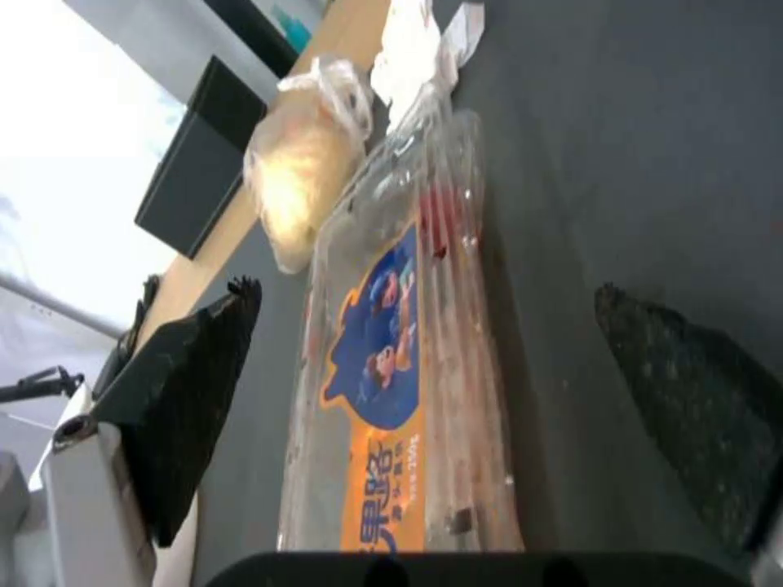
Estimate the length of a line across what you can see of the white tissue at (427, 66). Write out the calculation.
Actual size ≈ 4.8 cm
Endpoints: (378, 53), (458, 75)
Size in the image = sqrt((458 - 378)^2 + (75 - 53)^2) = 83 px
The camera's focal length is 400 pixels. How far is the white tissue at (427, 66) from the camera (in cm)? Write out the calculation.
Depth = focal length * actual size / size in the image = 400 * 4.8 / 83 = 23.1 cm
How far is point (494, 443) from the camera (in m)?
0.138
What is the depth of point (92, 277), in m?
0.833
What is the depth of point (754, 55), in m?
0.123
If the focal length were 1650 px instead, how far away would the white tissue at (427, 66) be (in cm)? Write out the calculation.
Depth = focal length * actual size / size in the image = 1650 * 4.8 / 83 = 95.4 cm
